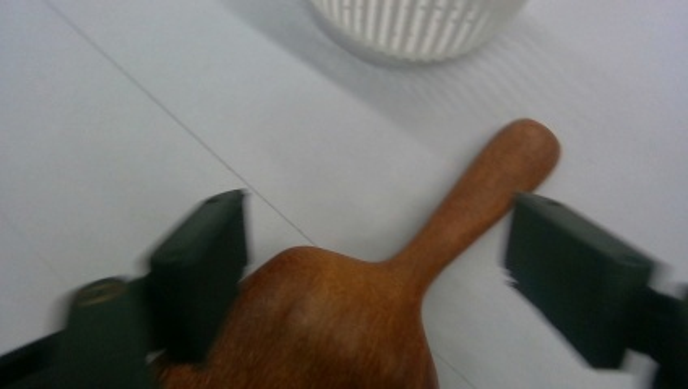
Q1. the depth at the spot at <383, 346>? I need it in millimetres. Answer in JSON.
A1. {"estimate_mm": 120}

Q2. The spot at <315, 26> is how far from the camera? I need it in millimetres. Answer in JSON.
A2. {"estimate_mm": 193}

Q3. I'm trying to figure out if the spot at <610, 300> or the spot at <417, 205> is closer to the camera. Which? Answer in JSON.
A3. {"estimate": "spot at <610, 300>"}

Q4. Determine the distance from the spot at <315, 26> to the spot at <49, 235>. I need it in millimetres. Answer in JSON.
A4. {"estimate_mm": 173}

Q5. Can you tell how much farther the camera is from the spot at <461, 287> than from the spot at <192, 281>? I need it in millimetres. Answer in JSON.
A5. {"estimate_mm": 97}

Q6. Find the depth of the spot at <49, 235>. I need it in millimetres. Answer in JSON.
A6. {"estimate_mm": 172}

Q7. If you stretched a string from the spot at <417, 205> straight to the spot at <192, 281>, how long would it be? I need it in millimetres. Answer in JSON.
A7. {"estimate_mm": 124}

